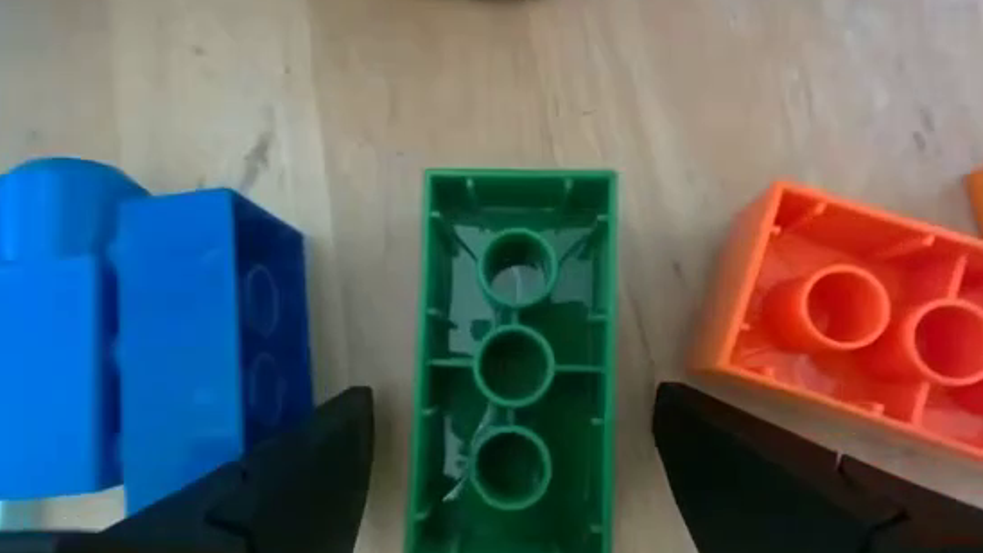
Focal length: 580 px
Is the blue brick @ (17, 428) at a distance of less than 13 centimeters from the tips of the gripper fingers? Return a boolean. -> True
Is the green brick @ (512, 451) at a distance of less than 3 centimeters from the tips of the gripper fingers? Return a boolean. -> True
